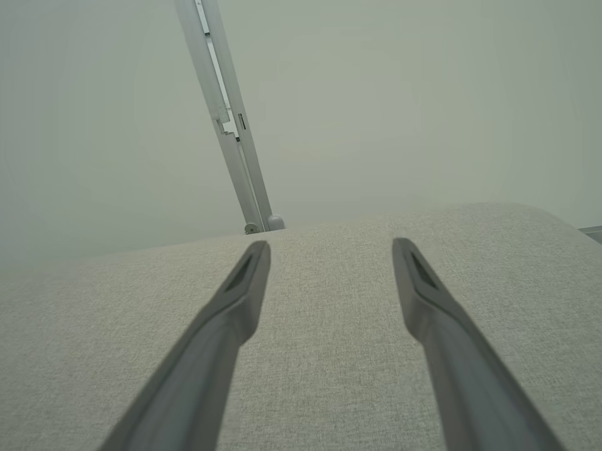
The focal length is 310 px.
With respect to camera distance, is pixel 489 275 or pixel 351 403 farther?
pixel 489 275

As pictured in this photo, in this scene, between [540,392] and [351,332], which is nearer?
[540,392]

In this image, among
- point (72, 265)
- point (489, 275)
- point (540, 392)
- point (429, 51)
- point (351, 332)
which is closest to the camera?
point (540, 392)

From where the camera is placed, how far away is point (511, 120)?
26.25 inches

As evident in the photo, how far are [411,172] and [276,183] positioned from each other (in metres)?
0.330

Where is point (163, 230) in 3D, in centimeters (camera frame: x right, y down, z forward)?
(-35.8, 1.3, 83.3)

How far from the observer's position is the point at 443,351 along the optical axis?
7.1 centimetres

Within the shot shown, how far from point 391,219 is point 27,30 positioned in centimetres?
80.4

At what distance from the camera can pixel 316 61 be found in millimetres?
637

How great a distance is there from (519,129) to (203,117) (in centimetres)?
71.6

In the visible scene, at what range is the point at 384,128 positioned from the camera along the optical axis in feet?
2.271

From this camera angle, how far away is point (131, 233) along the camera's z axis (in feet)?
2.757

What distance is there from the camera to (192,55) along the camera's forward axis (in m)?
0.635

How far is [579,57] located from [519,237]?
0.553 metres

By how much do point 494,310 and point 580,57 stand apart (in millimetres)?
690

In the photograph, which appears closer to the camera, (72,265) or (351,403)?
(351,403)

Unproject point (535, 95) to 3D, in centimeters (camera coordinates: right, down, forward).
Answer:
(51.7, -28.7, 64.0)

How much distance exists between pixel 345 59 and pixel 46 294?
0.649 m

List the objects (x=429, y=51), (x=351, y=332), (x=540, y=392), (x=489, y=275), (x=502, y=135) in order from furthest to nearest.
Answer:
(x=502, y=135) > (x=429, y=51) > (x=489, y=275) > (x=351, y=332) > (x=540, y=392)

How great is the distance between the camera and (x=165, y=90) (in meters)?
0.669

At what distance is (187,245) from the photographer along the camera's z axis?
49.7 cm

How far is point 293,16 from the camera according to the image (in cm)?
60.2

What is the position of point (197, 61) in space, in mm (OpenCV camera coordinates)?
(-211, -337, 643)
